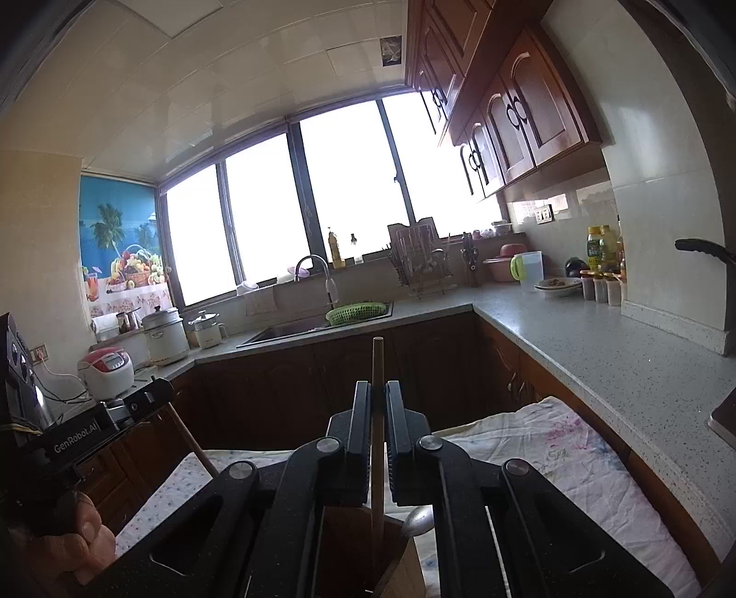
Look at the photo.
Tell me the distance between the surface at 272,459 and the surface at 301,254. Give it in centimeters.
152.0 centimeters
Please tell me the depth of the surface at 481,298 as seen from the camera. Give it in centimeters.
108.2 centimeters
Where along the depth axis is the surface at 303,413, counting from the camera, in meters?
1.236 meters
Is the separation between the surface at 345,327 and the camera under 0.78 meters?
No
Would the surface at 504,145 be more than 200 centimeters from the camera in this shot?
No
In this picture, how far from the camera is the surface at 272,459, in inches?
17.2 inches
